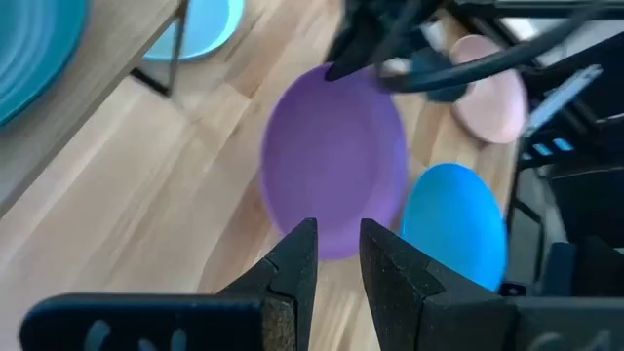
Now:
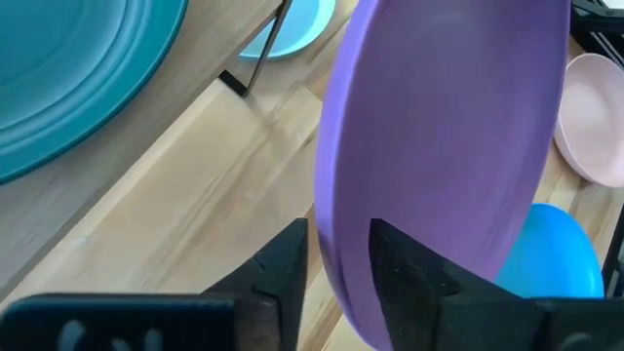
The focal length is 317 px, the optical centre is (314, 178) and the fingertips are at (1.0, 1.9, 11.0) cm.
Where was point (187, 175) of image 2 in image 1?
[121, 174]
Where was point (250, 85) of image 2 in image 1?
[170, 86]
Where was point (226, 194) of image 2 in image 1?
[163, 187]
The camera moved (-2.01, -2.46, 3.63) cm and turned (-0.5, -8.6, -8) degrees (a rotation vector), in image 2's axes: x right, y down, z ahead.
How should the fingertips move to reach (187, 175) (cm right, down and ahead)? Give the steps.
Same point in image 1: (121, 174)
Lens distortion: small
Without the rotation = (121, 174) rotated by (0.5, 8.6, 8) degrees = (183, 150)
Shift in y = 150 - 175 = -25 px
Pixels from centre = 150 - 178 = -28 px
Depth = (focal length * move down - pixels from centre * move ahead) / shift = (317 * (-2.46) - (-28) * 3.63) / (-25) = (-779.82 - (-101.64)) / (-25) = -678.18 / (-25) = 27.1 cm
Right of the camera = (x - centre x) * depth / focal length = (187 - 314) * 27.1 / 317 = -10.9 cm
Down from the camera = (y - centre y) * depth / focal length = (175 - 178) * 27.1 / 317 = -0.3 cm
From the fingertips = (right, down, depth) - fingertips = (-10.9, -0.3, 27.1) - (1.0, 1.9, 11.0) = (-11.9, -2.2, 16.1) cm
Would closing now pinch that exact spot? no
